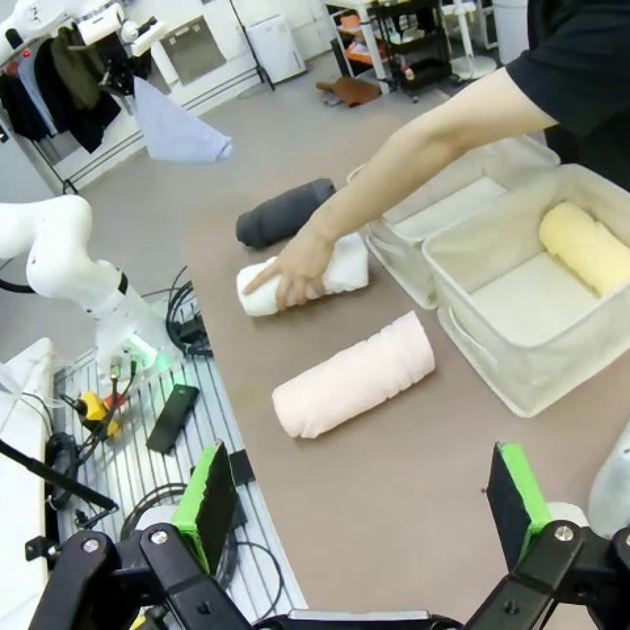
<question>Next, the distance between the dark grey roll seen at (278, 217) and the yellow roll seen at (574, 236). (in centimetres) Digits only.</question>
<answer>52.5</answer>
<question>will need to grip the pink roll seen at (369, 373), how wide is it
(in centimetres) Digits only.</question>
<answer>8.1</answer>
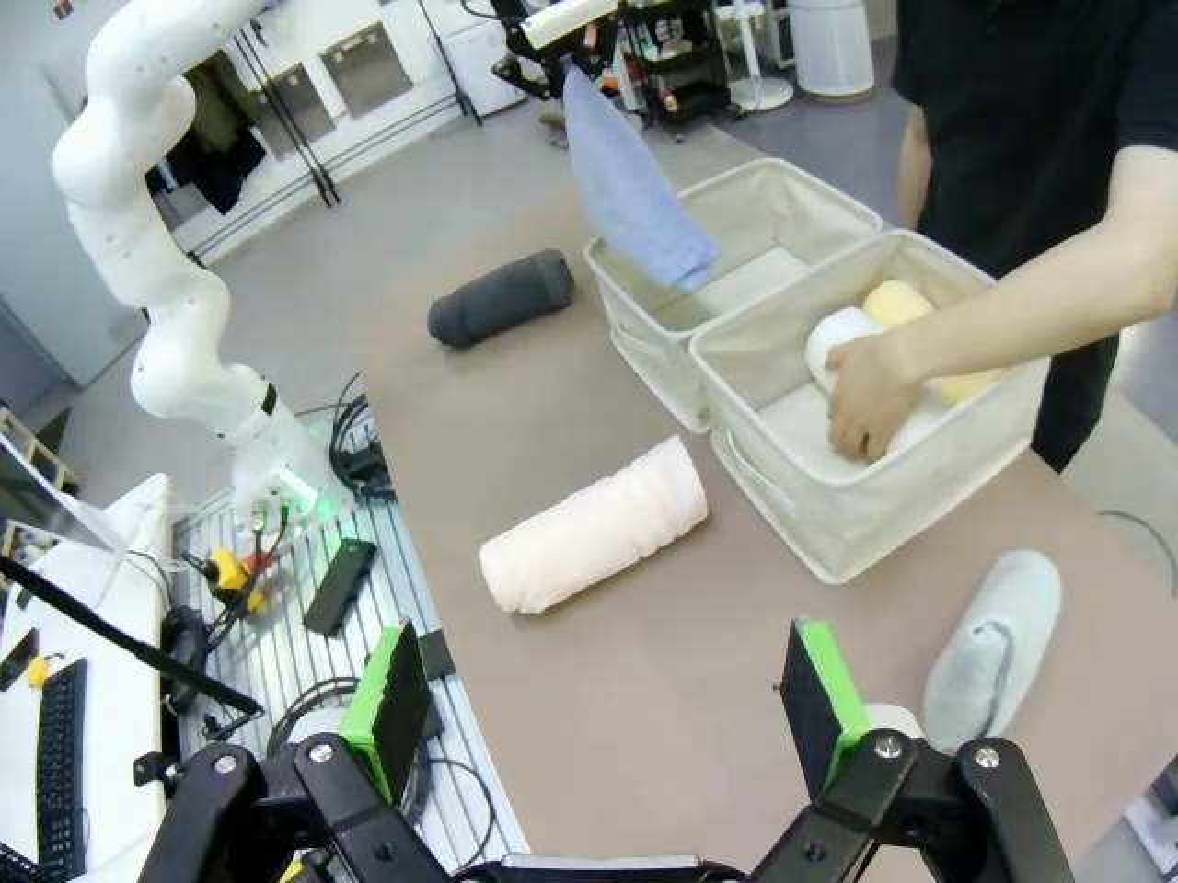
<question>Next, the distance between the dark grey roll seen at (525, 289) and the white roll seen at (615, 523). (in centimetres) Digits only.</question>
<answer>41.4</answer>
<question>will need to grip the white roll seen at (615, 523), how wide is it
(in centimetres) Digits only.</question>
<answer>8.2</answer>
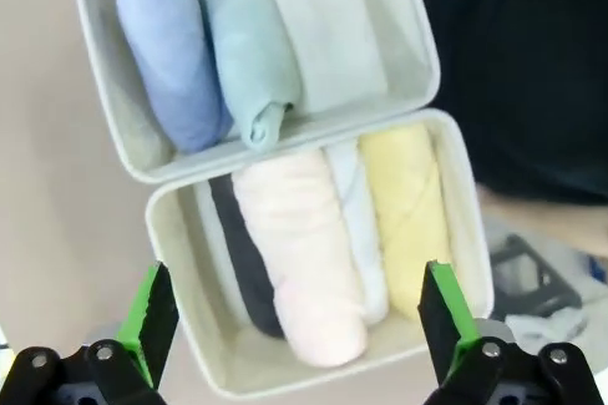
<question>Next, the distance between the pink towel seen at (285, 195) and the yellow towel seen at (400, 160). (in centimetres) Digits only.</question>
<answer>12.9</answer>
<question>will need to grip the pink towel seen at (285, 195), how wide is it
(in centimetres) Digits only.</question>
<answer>7.5</answer>
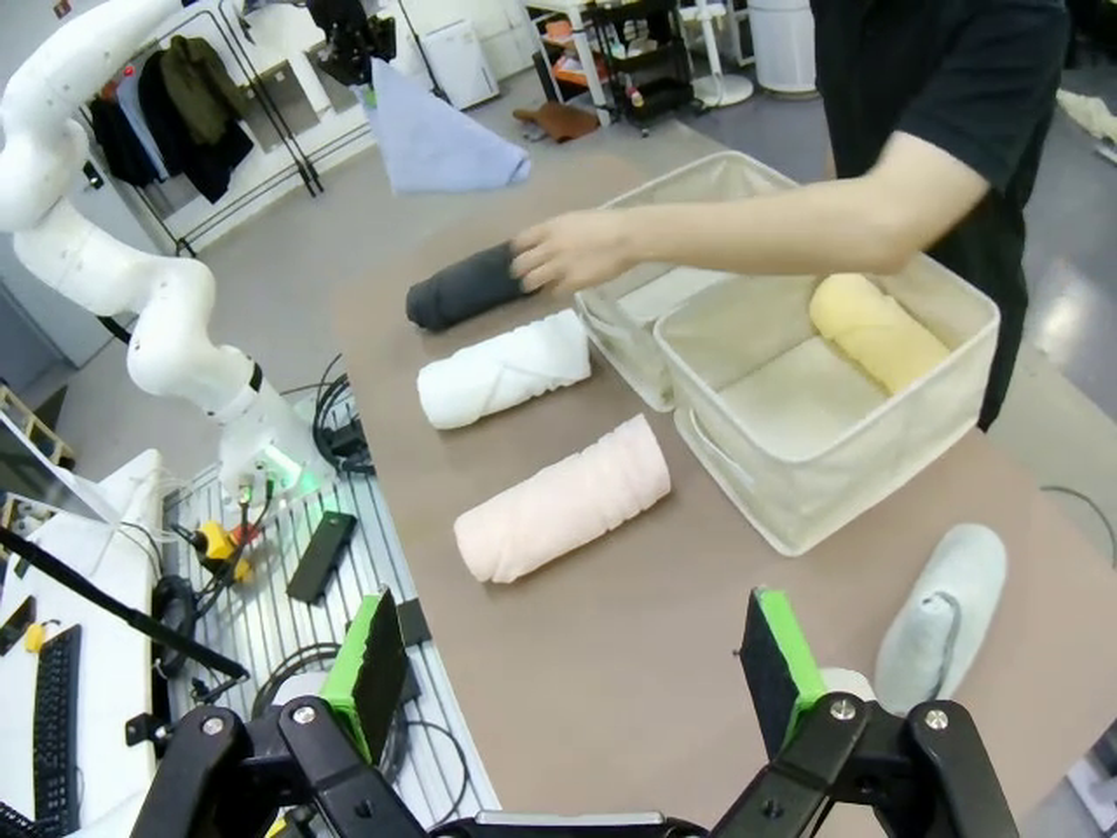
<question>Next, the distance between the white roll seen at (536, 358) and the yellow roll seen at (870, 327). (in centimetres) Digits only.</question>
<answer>37.3</answer>
